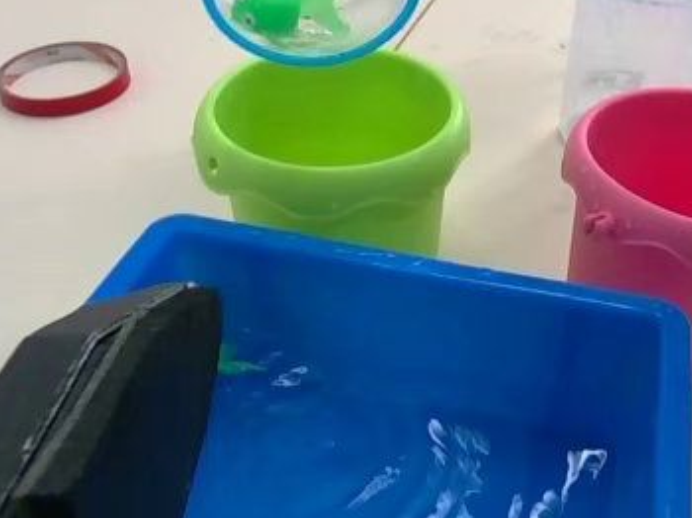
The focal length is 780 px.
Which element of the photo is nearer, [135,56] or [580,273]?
[580,273]

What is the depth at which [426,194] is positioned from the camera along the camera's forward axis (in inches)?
12.14

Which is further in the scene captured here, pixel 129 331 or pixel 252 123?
pixel 252 123

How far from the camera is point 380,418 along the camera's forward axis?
29.1 centimetres

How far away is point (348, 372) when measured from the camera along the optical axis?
0.292m

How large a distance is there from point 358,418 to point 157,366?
0.222 metres

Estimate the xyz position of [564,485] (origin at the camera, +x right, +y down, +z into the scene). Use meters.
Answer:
(0.076, 0.079, 0.263)

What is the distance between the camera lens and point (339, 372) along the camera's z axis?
293mm

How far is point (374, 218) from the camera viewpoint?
0.309 metres

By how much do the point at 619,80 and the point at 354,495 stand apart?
0.287m

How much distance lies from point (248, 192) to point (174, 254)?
1.37 inches

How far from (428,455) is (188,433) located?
0.201 meters

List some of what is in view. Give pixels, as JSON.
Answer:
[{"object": "green fish", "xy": [279, 0]}]

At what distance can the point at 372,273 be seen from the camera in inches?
10.51

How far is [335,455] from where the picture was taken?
0.930ft

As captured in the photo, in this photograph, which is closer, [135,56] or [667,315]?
[667,315]

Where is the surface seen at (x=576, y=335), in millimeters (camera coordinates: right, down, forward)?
(75, 25, 247)

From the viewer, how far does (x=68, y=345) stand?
0.245 feet
